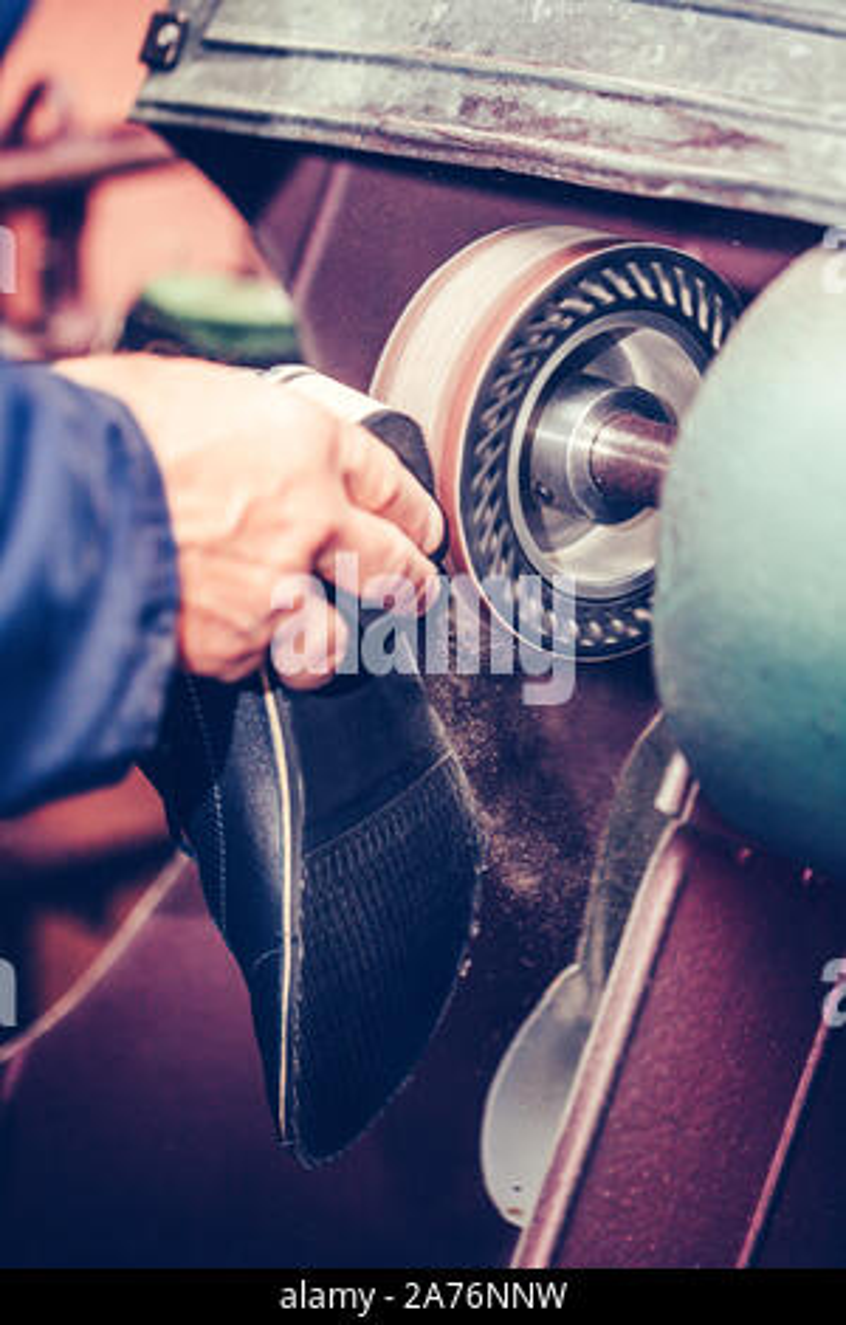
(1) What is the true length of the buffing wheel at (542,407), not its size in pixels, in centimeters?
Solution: 16.0 centimeters.
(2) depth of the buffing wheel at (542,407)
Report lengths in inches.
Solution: 26.7 inches.
